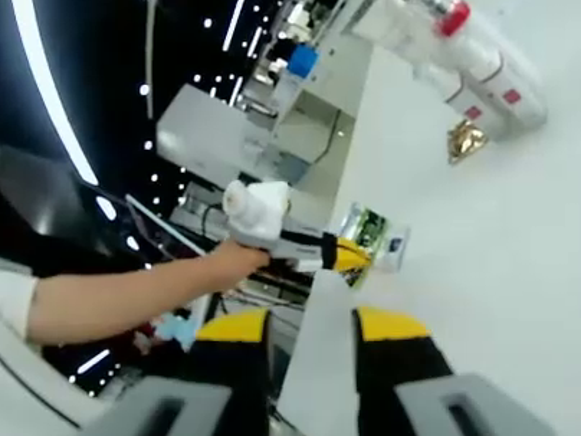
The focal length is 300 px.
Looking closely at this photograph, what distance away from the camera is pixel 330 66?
2526mm

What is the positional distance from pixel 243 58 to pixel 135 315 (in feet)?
18.373

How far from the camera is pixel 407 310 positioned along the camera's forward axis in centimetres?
30.6

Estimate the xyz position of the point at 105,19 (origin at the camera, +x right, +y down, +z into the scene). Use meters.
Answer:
(-1.881, -1.833, 2.053)

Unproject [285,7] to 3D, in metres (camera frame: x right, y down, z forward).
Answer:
(-0.163, -3.937, 4.694)

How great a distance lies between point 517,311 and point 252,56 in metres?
5.768

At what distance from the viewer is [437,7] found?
183 mm

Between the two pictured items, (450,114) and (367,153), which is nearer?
(450,114)

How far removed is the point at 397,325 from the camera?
9.6 cm

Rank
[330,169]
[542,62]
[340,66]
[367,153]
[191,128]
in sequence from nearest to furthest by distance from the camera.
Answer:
[542,62]
[367,153]
[340,66]
[330,169]
[191,128]

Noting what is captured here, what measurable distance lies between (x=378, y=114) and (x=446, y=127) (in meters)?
0.284

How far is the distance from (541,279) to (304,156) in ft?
12.616

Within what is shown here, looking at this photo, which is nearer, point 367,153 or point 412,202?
point 412,202

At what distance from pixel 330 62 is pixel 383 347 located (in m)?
2.834

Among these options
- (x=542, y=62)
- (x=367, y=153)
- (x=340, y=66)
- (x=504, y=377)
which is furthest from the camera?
(x=340, y=66)

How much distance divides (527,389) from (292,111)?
12.776 feet

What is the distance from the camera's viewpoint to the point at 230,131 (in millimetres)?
4552

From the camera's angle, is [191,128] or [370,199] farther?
[191,128]

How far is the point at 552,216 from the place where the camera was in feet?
0.555

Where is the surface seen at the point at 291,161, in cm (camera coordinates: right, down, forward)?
(0.8, -80.5, 428.2)

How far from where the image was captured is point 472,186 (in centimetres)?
27.6

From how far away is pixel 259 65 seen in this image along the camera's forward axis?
493.5 cm

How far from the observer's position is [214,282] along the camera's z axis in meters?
0.375
